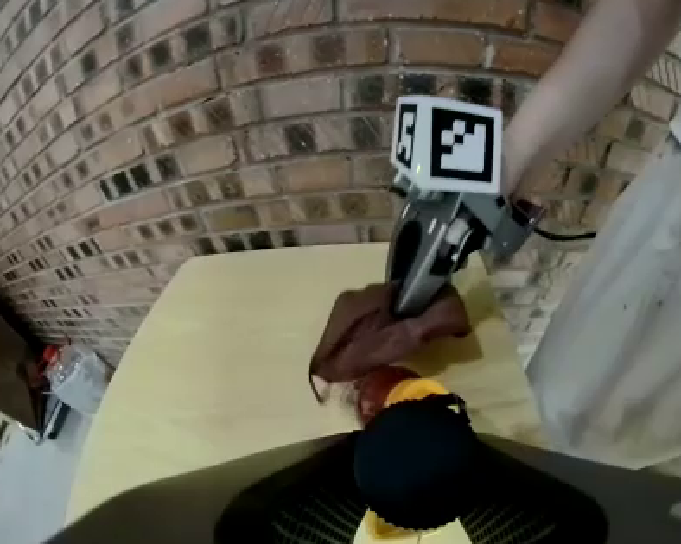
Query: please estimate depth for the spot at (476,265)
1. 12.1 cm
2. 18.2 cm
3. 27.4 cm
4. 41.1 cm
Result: 4.
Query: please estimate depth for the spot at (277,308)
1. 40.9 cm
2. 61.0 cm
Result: 1.
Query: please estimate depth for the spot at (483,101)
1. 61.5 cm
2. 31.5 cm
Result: 2.
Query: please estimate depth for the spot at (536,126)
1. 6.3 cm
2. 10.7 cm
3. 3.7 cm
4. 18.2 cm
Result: 4.
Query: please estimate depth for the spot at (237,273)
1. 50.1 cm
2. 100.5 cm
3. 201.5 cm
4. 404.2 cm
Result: 1.
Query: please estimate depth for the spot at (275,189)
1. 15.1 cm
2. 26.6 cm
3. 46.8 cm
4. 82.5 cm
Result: 3.
